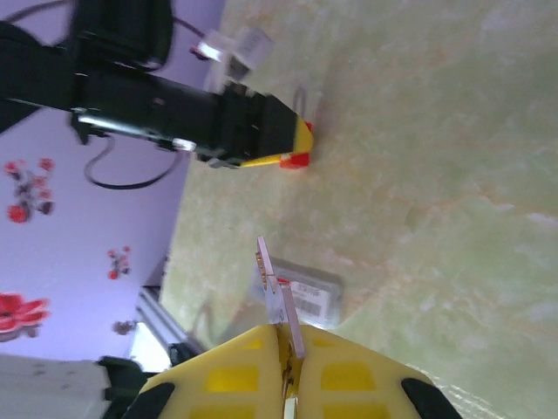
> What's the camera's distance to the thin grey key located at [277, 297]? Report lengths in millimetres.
89 millimetres
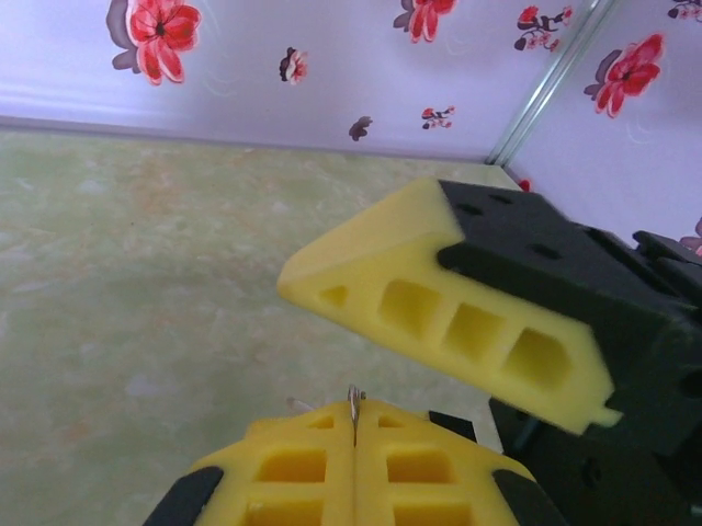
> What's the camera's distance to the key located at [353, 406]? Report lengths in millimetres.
86 millimetres
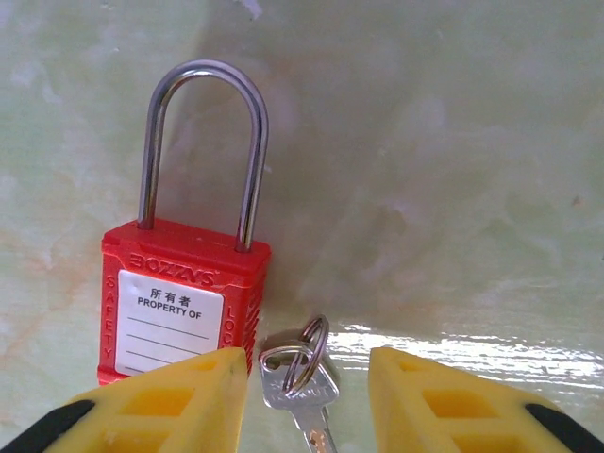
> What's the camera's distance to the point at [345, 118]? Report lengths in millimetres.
92 millimetres
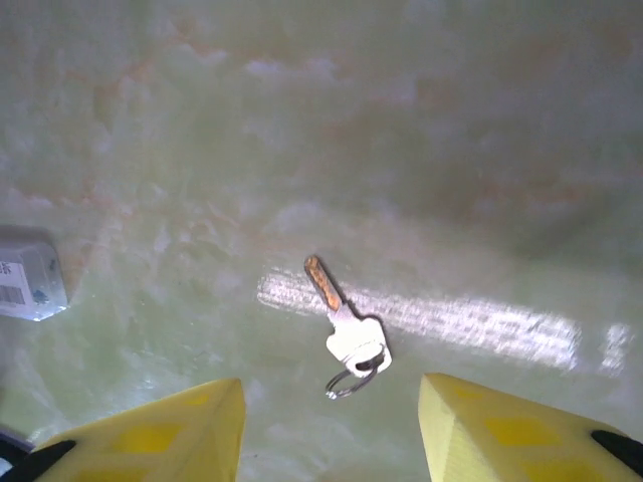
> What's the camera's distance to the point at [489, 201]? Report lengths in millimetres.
126 millimetres
